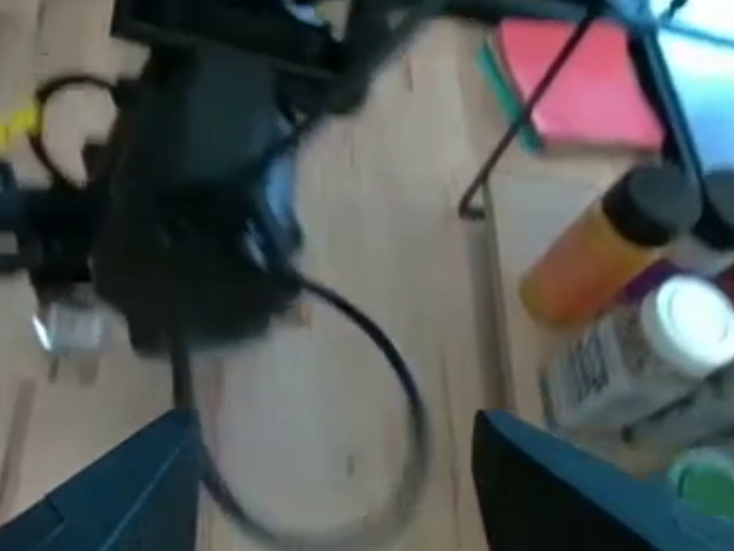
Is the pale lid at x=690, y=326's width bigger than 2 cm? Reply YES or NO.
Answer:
YES
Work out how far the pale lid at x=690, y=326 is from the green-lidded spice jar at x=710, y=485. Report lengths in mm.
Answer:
distance from the pale lid at x=690, y=326 to the green-lidded spice jar at x=710, y=485 is roughly 77 mm
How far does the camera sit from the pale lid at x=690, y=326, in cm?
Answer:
Measured from the camera, the pale lid at x=690, y=326 is 33.6 cm away.
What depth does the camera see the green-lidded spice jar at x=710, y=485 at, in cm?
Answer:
Relative to the camera, the green-lidded spice jar at x=710, y=485 sits at a depth of 29.8 cm.
